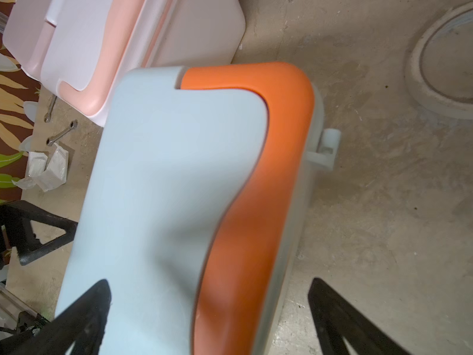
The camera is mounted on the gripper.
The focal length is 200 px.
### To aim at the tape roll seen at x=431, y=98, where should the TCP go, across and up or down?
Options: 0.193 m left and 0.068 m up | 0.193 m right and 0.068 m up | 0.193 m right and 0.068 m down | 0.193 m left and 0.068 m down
0.193 m right and 0.068 m up

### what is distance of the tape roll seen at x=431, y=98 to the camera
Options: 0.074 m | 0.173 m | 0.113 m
0.173 m

